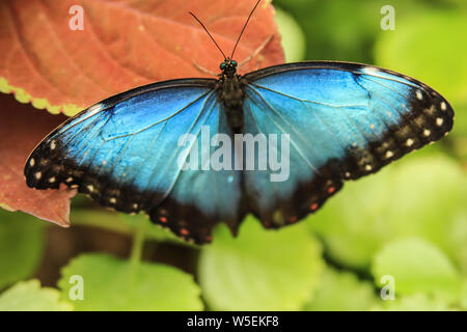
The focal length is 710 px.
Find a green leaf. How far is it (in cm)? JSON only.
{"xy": [127, 285], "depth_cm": 22.1}
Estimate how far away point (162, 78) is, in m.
0.20
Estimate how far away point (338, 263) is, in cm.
25.9
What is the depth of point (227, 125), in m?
0.20
